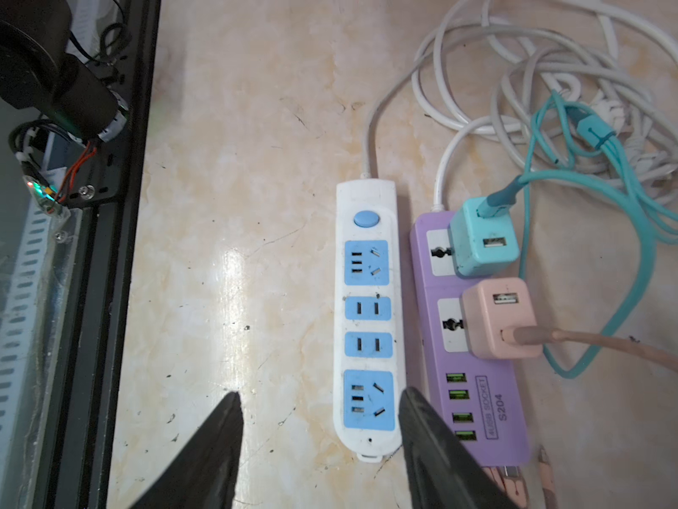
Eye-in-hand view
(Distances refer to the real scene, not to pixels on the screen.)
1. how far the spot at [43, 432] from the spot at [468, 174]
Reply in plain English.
Estimated: 42.9 cm.
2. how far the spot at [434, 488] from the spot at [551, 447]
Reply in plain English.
Estimated: 19.2 cm.
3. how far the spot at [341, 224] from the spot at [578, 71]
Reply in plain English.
Estimated: 25.0 cm.
